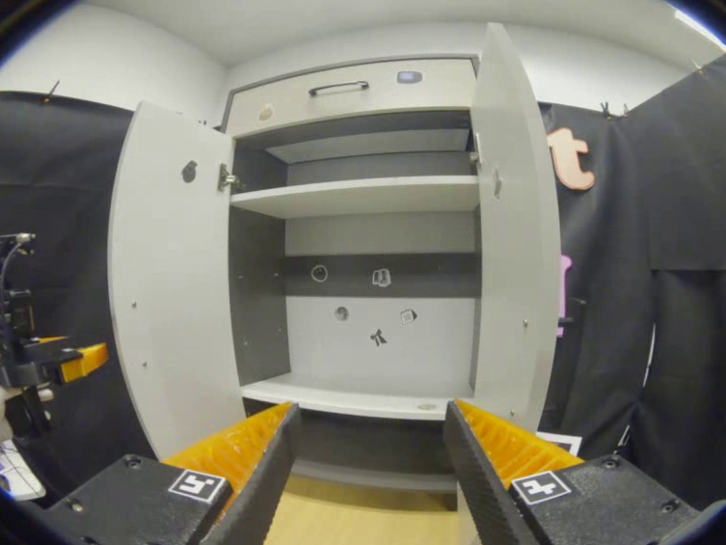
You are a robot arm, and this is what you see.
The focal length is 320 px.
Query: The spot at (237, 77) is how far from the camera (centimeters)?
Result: That's 138.8 centimeters.
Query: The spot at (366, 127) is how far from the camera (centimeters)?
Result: That's 55.2 centimeters.
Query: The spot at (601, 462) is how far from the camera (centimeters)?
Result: That's 5.8 centimeters.
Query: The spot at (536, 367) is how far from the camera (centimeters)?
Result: That's 21.2 centimeters.
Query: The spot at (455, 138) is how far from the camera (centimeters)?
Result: That's 59.4 centimeters.
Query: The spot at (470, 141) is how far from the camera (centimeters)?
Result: That's 59.0 centimeters.
